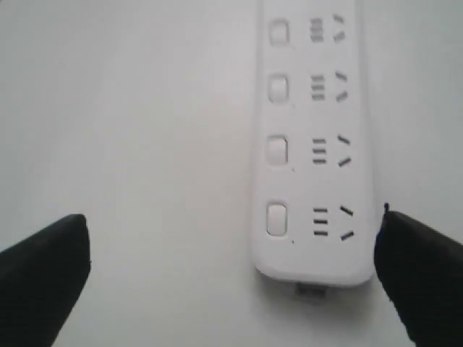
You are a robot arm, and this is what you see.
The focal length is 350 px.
Prompt: Width of the switch @ [277, 217] please. (in centimetres)
Response: 1.1 centimeters.

Prompt: How far from the camera would you say the switch @ [277, 217] is?
A) 20.5 centimeters
B) 46.1 centimeters
C) 69.0 centimeters
D) 30.7 centimeters
Response: A

Prompt: What's the biggest dimension of the switch @ [277, 217] (centimetres)?
Response: 1.8 centimeters.

